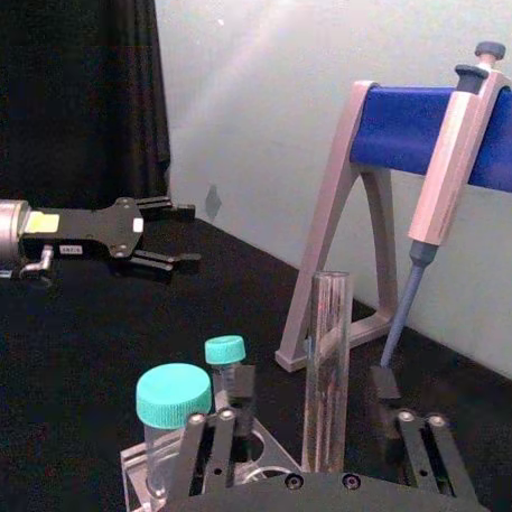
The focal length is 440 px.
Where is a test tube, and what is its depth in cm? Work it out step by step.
Pixel: (332, 294)
Edge pixels: (307, 370), (347, 373)
Size in the image = sqrt((347 - 307)**2 + (373 - 370)**2) = 40 px
True size ~ 1.8 cm
Depth = focal length * true size / size in the image = 440 * 1.8 / 40 = 19.8 cm
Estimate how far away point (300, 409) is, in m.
0.38
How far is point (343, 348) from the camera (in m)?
0.20
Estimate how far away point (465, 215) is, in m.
0.45
